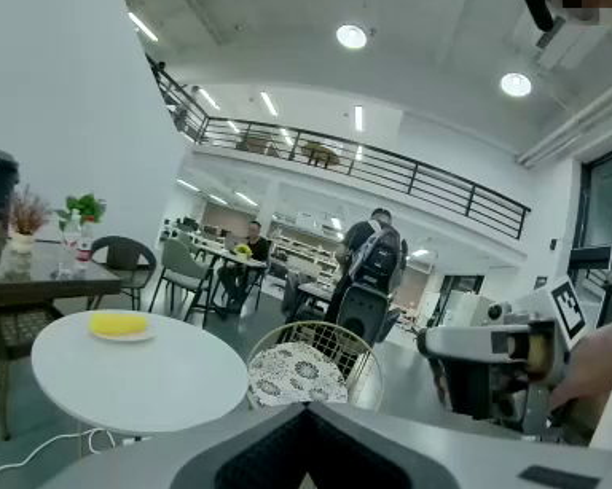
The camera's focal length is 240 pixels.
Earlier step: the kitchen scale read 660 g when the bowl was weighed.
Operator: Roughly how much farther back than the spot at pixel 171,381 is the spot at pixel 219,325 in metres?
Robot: It's 2.08 m deeper.
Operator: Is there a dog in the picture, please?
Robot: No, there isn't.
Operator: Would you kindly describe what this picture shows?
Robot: It shows a bright indoor space with a mezzanine, where a round white table holds a yellow item on a plate, with chairs, other tables and a couple of people in the background.
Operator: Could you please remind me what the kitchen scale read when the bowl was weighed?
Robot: The kitchen scale read 660 g.
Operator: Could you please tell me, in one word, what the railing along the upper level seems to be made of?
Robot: Metal
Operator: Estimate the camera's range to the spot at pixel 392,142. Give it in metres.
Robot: 5.65 m.
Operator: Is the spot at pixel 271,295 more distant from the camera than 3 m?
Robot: yes
